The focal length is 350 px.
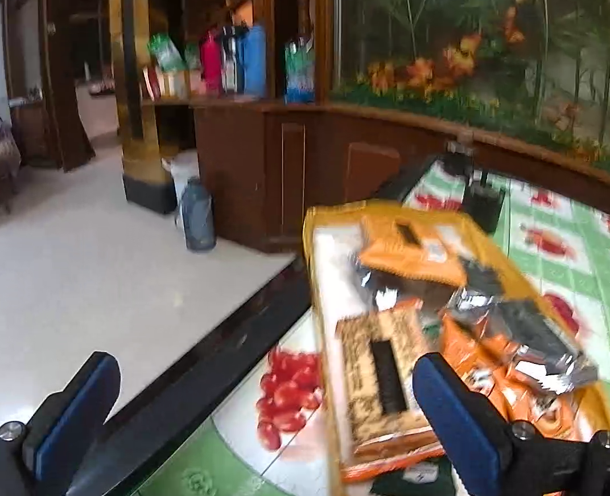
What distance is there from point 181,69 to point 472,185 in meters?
1.727

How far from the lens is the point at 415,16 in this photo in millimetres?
1123

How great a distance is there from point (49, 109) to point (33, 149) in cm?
66.9

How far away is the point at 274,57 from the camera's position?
4.574 feet

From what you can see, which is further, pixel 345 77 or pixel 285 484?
pixel 345 77

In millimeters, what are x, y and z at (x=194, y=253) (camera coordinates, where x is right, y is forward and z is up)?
(-563, 1723, -26)

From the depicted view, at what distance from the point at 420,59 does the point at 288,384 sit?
53.96 inches

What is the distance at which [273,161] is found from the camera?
1510 millimetres

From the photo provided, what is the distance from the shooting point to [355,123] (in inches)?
54.38

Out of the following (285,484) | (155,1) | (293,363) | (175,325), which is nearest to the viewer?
(285,484)

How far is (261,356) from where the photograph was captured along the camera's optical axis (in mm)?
232

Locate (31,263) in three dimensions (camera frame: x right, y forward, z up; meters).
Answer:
(-1.545, 1.545, -0.088)

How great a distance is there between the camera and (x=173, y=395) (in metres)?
0.206

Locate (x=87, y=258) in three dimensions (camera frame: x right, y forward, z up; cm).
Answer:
(-116.9, 163.2, -5.4)

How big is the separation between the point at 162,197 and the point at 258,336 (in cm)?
196.4

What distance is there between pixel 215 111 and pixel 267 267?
30.40 inches

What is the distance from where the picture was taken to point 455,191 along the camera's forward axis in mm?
566

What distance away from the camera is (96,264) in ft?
5.200

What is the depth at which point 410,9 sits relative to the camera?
1.117 metres

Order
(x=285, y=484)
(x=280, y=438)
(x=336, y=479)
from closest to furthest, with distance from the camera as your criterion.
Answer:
(x=336, y=479) < (x=285, y=484) < (x=280, y=438)

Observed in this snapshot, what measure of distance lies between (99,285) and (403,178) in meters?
1.463

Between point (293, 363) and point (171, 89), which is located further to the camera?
point (171, 89)

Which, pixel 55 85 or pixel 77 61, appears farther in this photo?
pixel 77 61
